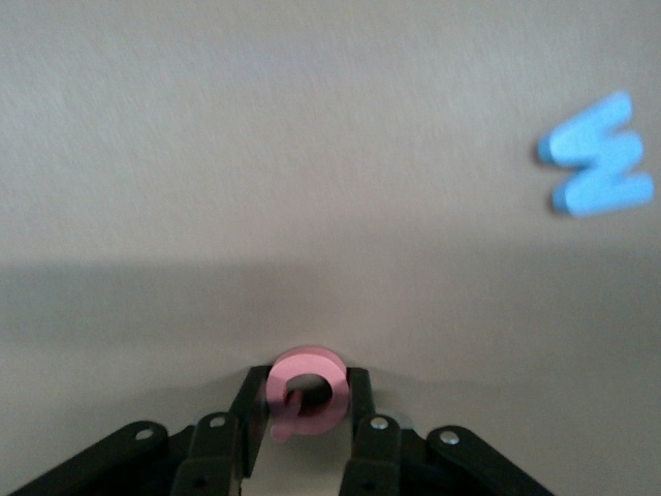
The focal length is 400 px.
Operator: Tell me if pixel (x=293, y=183) is beyond 4.2 in from the camera. Reply YES or NO.
Robot: YES
Operator: distance camera pixel (x=227, y=417)
Answer in inches.
Robot: 4.7 in
Operator: I want to know how far pixel (x=261, y=261) is from the camera. Answer in inches.
Robot: 5.9 in
Operator: What depth would a depth sensor at the camera report for pixel (x=486, y=272)? Answer in inches.
Robot: 5.9 in
Operator: Guess how far pixel (x=131, y=244) is from the lens. Answer in inches.
Robot: 5.8 in
Operator: Camera distance of pixel (x=434, y=146)? Answer in inches.
Robot: 5.7 in
Operator: What's the distance from my viewpoint to pixel (x=25, y=156)? Answer in inches.
Robot: 5.6 in
